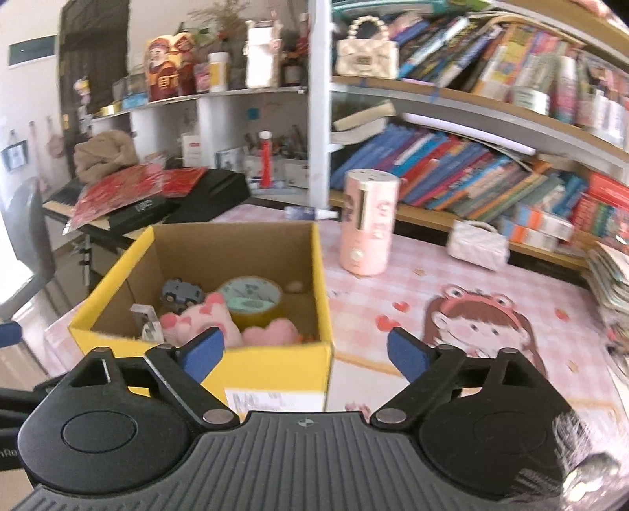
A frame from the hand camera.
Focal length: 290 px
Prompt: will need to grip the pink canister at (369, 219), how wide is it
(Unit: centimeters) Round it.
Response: That'd be about 8 cm.

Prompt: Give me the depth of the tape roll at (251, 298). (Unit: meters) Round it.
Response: Somewhere near 0.36 m.

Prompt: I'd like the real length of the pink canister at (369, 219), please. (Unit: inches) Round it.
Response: I make the pink canister at (369, 219) about 7 in.

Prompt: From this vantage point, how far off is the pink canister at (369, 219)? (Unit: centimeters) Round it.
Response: The camera is 43 cm from the pink canister at (369, 219).

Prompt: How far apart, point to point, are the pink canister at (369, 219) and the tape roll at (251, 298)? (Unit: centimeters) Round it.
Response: Around 21 cm, point to point.

